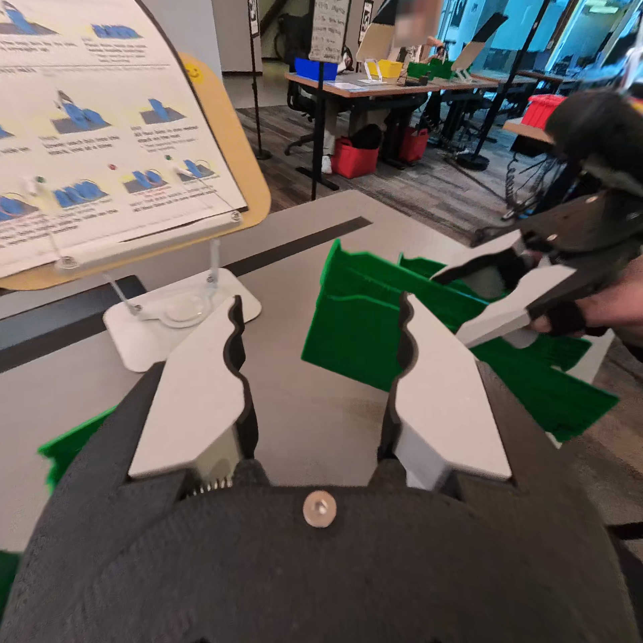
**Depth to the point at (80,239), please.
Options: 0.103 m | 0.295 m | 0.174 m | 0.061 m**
0.295 m

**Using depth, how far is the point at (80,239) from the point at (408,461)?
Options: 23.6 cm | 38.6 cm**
38.6 cm

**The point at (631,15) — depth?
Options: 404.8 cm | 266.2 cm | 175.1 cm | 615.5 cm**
404.8 cm

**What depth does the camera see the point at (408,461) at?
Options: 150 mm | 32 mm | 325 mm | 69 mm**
69 mm

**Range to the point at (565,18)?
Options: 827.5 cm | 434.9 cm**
434.9 cm

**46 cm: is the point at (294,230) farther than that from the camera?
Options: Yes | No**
Yes

